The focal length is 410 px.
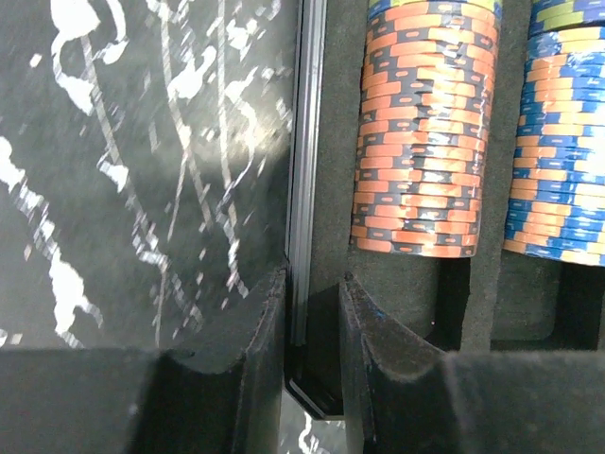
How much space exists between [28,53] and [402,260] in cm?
16.0

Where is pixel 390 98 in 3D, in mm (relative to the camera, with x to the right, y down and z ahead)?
(24, -35, 110)

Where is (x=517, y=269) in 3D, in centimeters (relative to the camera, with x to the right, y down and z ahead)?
(8.2, 1.6, 15.2)

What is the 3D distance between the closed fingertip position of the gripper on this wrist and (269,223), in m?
0.037

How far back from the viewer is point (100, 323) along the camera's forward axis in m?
0.173

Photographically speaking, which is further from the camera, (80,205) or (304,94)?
(80,205)

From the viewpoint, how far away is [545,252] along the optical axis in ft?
0.392

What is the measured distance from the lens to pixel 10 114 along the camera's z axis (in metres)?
0.160

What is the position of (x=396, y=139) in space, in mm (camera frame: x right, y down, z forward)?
(26, -24, 110)

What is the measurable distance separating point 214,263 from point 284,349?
0.202ft

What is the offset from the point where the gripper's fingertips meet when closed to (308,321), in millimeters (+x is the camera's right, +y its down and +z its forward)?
(-1, 10, -23)

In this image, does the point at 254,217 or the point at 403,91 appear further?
the point at 254,217

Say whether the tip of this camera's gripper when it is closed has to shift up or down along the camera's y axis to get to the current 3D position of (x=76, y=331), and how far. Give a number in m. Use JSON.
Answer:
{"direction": "down", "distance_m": 0.024}

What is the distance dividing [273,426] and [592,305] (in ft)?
0.387

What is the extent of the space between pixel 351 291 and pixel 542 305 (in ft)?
0.292

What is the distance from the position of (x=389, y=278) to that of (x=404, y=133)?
0.192 ft

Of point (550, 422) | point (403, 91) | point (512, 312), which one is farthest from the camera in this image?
point (512, 312)

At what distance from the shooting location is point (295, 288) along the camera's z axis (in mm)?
126

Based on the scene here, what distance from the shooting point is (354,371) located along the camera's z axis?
0.307 feet

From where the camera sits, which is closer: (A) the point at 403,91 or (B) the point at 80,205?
(A) the point at 403,91

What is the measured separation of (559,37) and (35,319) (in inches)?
8.35

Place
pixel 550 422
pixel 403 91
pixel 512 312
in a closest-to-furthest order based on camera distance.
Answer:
pixel 550 422 < pixel 403 91 < pixel 512 312

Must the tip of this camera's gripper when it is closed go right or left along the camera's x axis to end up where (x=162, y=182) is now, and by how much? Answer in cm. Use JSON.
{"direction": "left", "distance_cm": 6.0}

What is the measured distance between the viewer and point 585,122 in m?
0.111

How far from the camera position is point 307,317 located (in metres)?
0.126

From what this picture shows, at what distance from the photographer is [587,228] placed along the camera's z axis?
0.114 meters

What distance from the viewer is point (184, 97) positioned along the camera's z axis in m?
0.165
